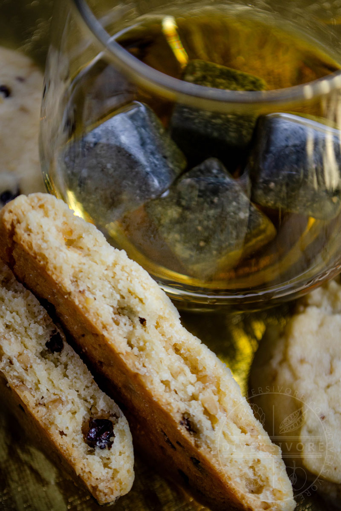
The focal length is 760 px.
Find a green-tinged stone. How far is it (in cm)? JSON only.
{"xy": [209, 220], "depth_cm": 16.2}
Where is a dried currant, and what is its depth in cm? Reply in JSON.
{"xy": [99, 433], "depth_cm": 15.4}
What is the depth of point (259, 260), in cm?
16.7
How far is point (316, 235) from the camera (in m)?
0.167
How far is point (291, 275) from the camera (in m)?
0.172
